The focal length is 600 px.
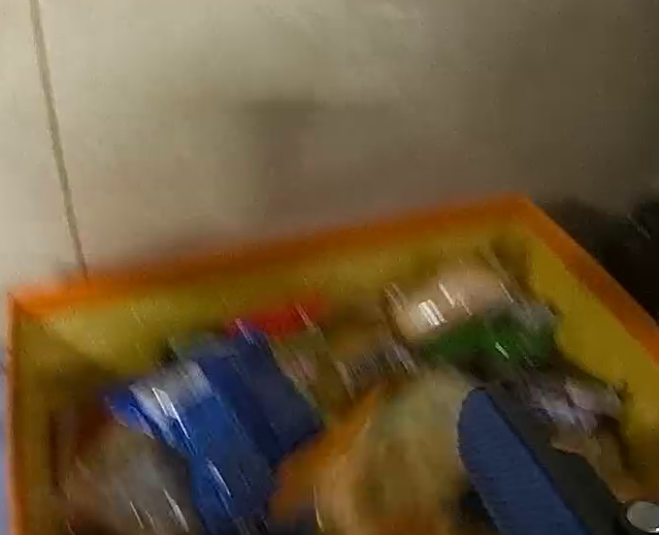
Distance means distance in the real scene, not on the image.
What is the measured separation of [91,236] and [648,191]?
0.494 metres

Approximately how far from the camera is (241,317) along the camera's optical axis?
0.344 metres

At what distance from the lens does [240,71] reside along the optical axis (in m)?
0.305

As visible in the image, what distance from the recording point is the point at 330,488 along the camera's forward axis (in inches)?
10.36

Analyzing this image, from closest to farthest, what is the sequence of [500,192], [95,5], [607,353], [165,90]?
1. [95,5]
2. [165,90]
3. [607,353]
4. [500,192]

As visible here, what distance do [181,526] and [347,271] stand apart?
0.178 meters

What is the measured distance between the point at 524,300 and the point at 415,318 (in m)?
0.082

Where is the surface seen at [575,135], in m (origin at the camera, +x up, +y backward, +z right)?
(0.098, -0.430, 0.195)

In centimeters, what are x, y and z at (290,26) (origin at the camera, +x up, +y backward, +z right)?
(12.8, -29.9, -1.8)

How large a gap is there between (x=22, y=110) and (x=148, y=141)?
7.2 cm

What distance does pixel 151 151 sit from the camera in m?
0.317

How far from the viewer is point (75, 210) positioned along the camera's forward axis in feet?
1.057

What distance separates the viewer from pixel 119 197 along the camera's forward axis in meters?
0.328

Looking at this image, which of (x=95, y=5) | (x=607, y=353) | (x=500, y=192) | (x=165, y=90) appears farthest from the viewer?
(x=500, y=192)

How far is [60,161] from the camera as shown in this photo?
299 mm

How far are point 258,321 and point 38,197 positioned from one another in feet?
0.483

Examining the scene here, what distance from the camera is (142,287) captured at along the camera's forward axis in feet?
1.001

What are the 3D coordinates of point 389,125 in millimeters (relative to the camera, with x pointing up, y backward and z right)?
(87, -363, 39)

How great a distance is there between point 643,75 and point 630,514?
0.446m

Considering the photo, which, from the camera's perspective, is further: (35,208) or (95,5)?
(35,208)

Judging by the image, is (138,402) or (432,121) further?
(432,121)

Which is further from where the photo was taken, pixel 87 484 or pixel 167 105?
pixel 167 105

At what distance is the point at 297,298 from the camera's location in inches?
14.00
